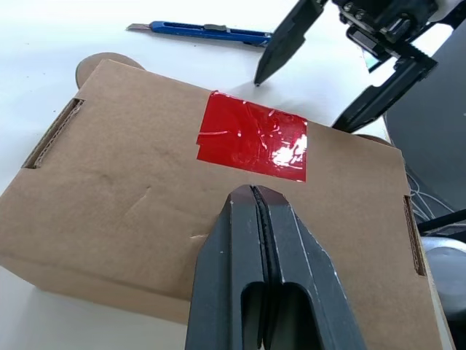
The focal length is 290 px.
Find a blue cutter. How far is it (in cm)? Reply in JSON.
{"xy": [203, 30], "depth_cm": 25.4}
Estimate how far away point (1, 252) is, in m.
0.082
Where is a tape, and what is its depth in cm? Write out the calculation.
Pixel: (253, 136)
Edges: (201, 124), (306, 148)
Size in pixels = √((306 − 201)² + (148 − 124)²) = 108 px
True size ≈ 5.0 cm
Distance = focal length × true size / size in pixels = 290 × 5.0 / 108 = 13.4 cm
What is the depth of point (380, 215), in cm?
12.1
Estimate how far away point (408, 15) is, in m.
0.159
